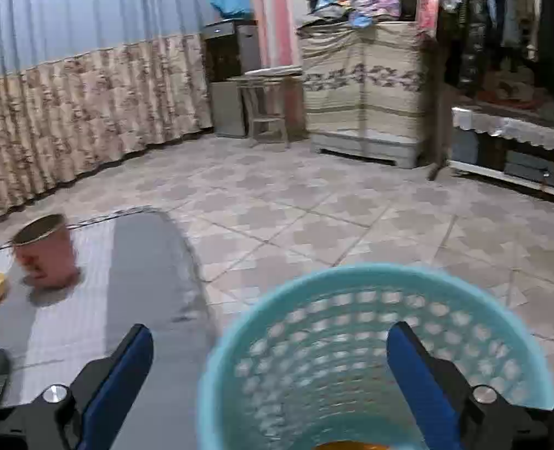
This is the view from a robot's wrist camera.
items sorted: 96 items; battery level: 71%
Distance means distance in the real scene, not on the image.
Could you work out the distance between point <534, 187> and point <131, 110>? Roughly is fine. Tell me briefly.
The distance is about 2.9 m.
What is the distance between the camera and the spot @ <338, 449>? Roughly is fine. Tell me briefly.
0.3 m.
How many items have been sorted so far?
96 items
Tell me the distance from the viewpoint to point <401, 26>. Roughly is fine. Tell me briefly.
The camera is 1.5 m from point <401, 26>.
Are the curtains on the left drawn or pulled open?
The curtains are drawn across.
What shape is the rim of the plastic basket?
Round
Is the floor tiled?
Yes, it's tiled.
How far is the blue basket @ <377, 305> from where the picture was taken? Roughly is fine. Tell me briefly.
Estimated at 0.3 m.
